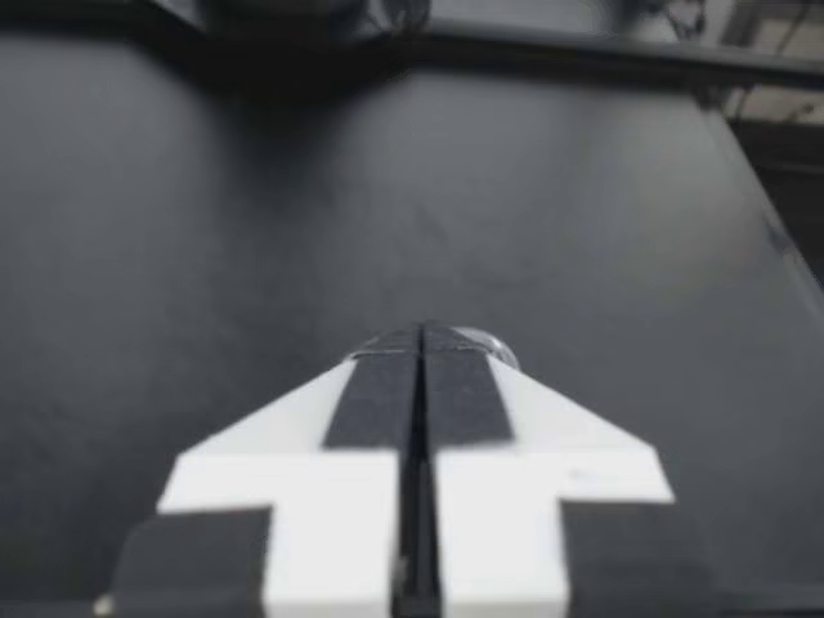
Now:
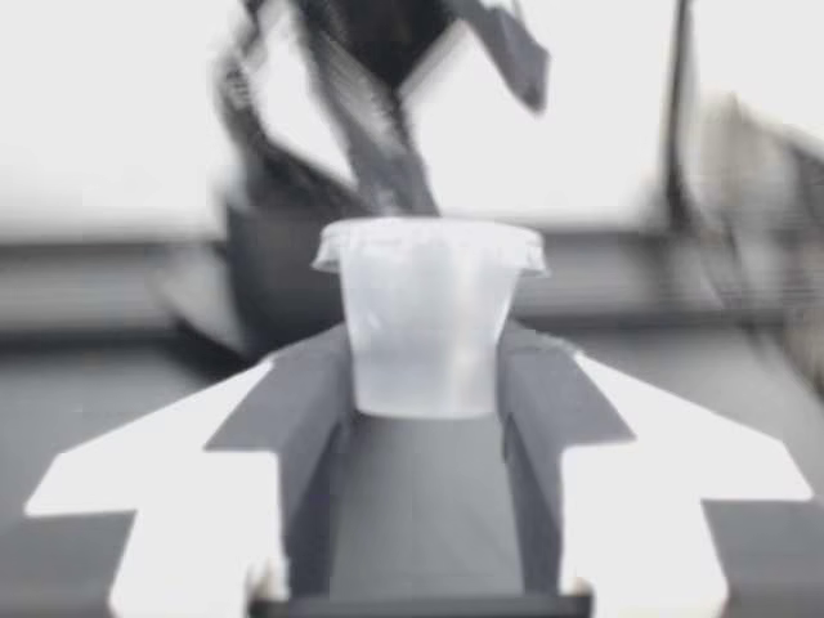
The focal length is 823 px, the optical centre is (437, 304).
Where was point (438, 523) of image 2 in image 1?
[393, 225]
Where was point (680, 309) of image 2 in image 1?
[636, 44]
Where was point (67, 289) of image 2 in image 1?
out of view
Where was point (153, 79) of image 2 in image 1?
out of view
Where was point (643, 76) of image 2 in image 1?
out of view
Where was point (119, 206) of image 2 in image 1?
out of view
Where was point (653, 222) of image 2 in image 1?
out of view
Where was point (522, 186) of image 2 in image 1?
out of view
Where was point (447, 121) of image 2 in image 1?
out of view
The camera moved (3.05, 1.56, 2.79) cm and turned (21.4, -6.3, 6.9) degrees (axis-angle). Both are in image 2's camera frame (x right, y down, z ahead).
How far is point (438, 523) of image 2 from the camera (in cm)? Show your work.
In image 1: (393, 225)
Lens distortion: small
Without the rotation = (393, 225) rotated by (-21.4, 6.3, -6.9) degrees = (494, 539)
Disparity in x = 494 - 438 = 56 px
Pixels from centre = 494 - 437 = 57 px
Depth = (focal length * move right - pixels from centre * move ahead) / disparity = (823 * 3.05 - 57 * 2.79) / 56 = (2510.15 - 159.03) / 56 = 2351.12 / 56 = 42.0 cm
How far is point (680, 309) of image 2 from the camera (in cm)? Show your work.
In image 1: (636, 44)
Lens distortion: small
Without the rotation = (636, 44) rotated by (-21.4, 6.3, -6.9) degrees = (709, 329)
Disparity in x = 709 - 680 = 29 px
Pixels from centre = 709 - 437 = 272 px
Depth = (focal length * move right - pixels from centre * move ahead) / disparity = (823 * 3.05 - 272 * 2.79) / 29 = (2510.15 - 758.88) / 29 = 1751.27 / 29 = 60.4 cm
